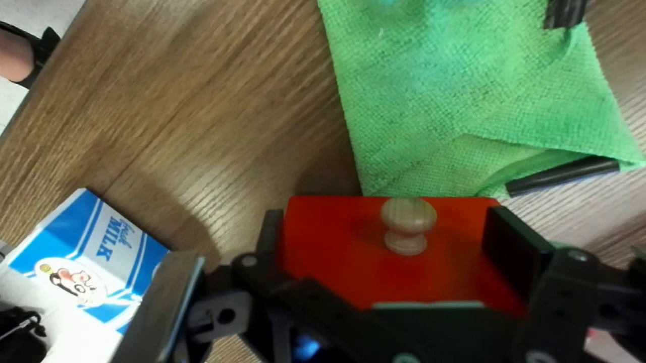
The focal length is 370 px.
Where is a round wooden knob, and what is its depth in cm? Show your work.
Pixel: (408, 221)
Edges: (408, 197), (408, 255)
Apparent size = 255 - 197 = 58 px
Physical size ~ 2.6 cm
Depth = focal length * physical size / apparent size = 370 * 2.6 / 58 = 16.6 cm
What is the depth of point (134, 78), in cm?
19.0
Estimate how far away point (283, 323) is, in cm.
9.3
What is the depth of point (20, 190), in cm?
22.7
